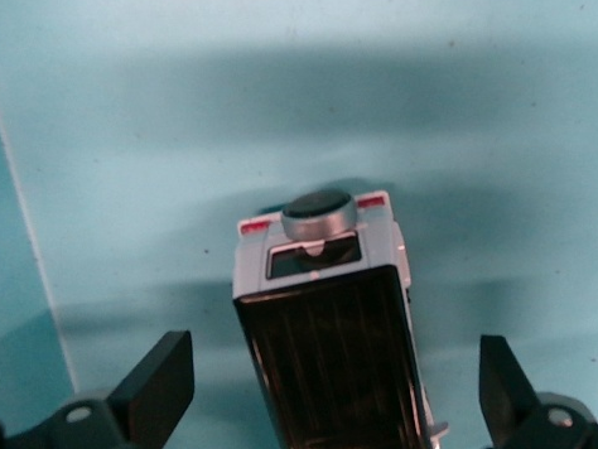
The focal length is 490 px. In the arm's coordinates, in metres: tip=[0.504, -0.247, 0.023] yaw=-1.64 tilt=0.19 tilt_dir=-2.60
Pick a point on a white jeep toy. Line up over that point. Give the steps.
White jeep toy: pixel (332, 349)
Where the gripper would land: (340, 347)
Gap right in the picture ≈ -0.002 m
Gap up in the picture ≈ 0.020 m
Picture right, in the arm's axes = (cos(yaw), sin(yaw)) = (cos(-1.64), sin(-1.64)) = (-0.069, -0.998)
Picture up, in the arm's axes = (-sin(yaw), cos(yaw)) = (0.998, -0.069)
Move = gap right × picture right + gap up × picture up = -0.002 × (-0.069, -0.998) + 0.020 × (0.998, -0.069) = (0.020, 0.001) m
New position = tip + move = (0.504, -0.247) + (0.020, 0.001) = (0.524, -0.246) m
Distance to move = √(0.020² + 0.001²) = 0.02002 m
Lined up before moving (within 0.02 m)? 0.02002 ≥ 0.02, so no
